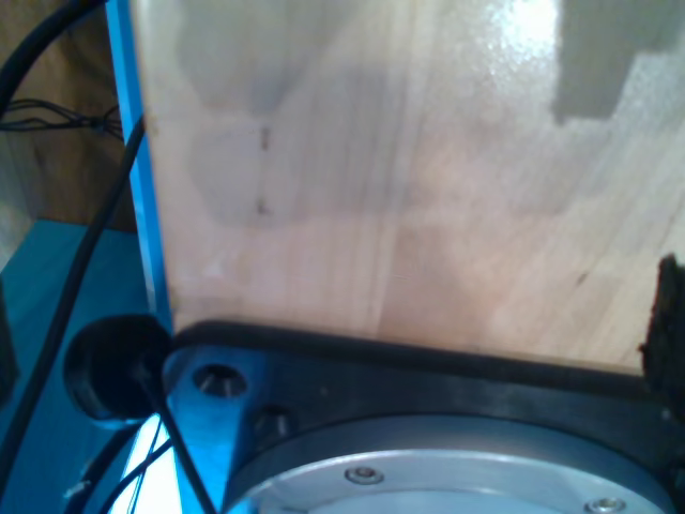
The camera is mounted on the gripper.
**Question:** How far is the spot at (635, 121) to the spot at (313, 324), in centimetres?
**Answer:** 6.9 centimetres

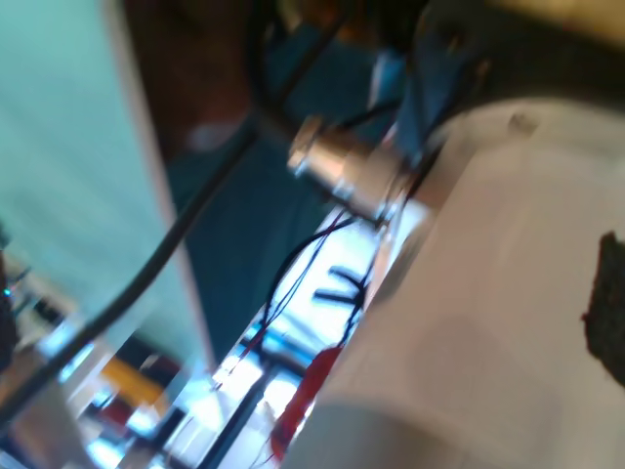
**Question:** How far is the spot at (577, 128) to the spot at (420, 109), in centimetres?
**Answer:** 5.3 centimetres

